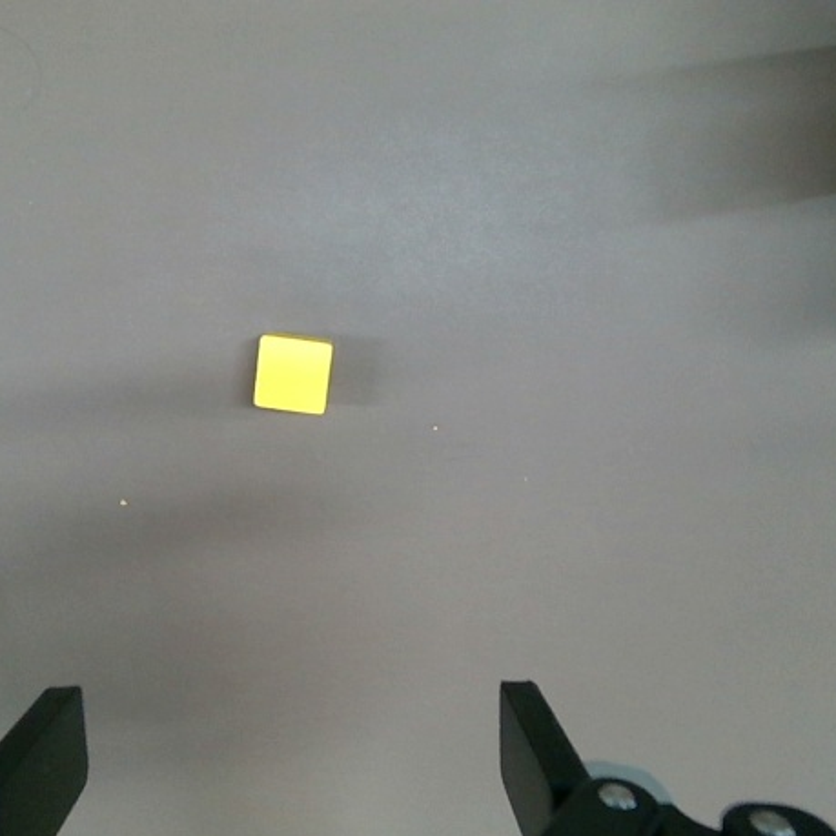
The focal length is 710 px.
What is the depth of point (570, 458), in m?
0.539
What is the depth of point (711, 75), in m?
0.482
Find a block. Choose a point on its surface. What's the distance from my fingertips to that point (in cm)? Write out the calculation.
Where the fingertips would meet: at (293, 696), depth ~ 16.4 cm
Block: at (294, 372), depth ~ 47.8 cm
Ahead = object depth - fingertip depth = 47.8 - 16.4 = 31.4 cm
Right of the fingertips ~ -2.0 cm
Down from the fingertips ~ -10.5 cm
Total distance = sqrt(ahead**2 + right**2 + down**2) = sqrt(31.4**2 + (-2.0)**2 + (-10.5)**2) = 33.2 cm
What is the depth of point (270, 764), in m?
0.593
